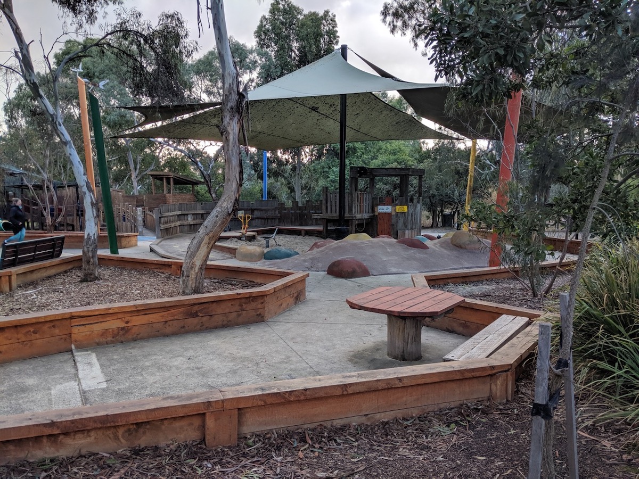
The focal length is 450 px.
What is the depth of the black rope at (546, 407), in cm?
172.1
